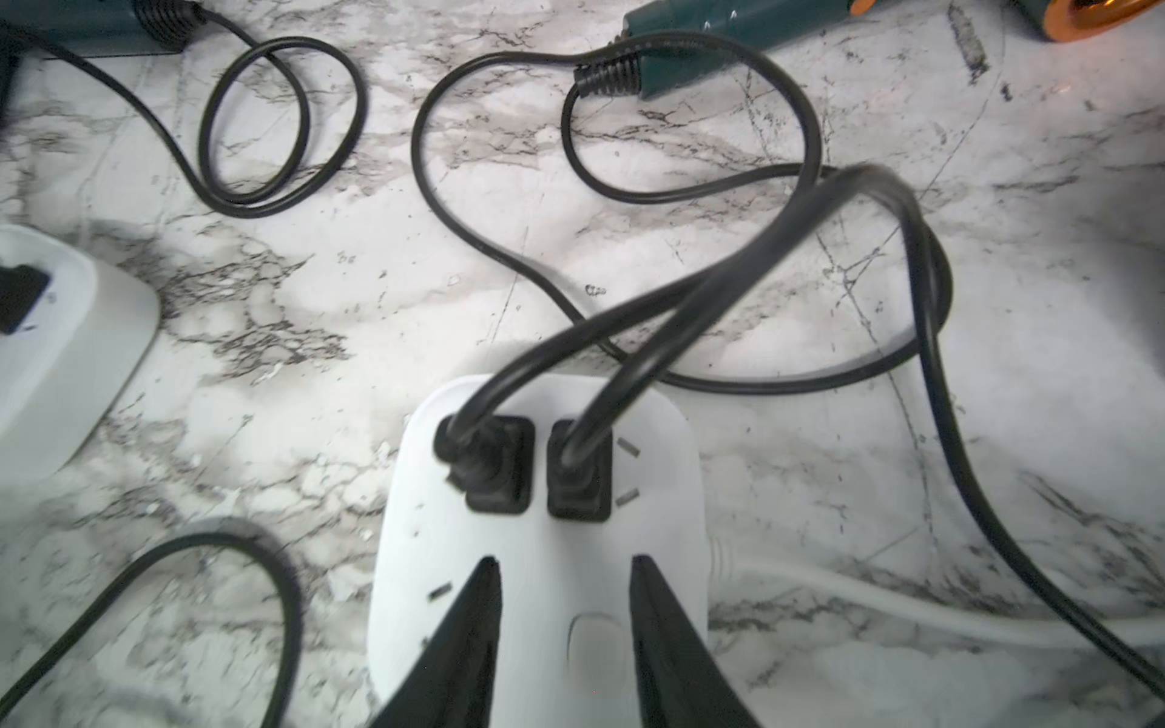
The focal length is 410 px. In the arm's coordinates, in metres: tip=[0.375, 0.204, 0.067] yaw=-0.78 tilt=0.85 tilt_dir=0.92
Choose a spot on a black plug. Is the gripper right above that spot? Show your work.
Black plug: at (491, 461)
Going straight down, the gripper lands at: (581, 574)
Offset right in the picture ≈ -0.021 m
Offset up in the picture ≈ 0.027 m
Picture right, in the arm's axes = (cos(yaw), sin(yaw)) = (cos(-0.78), sin(-0.78)) = (0.711, -0.703)
Picture up, in the arm's axes = (-sin(yaw), cos(yaw)) = (0.703, 0.711)
Move = offset right × picture right + offset up × picture up = -0.021 × (0.711, -0.703) + 0.027 × (0.703, 0.711) = (0.004, 0.034) m
New position = tip + move = (0.375, 0.204) + (0.004, 0.034) = (0.379, 0.238) m
Length of the move = √(0.004² + 0.034²) = 0.034 m
Lined up (within 0.02 m)? 0.034 ≥ 0.02, so no
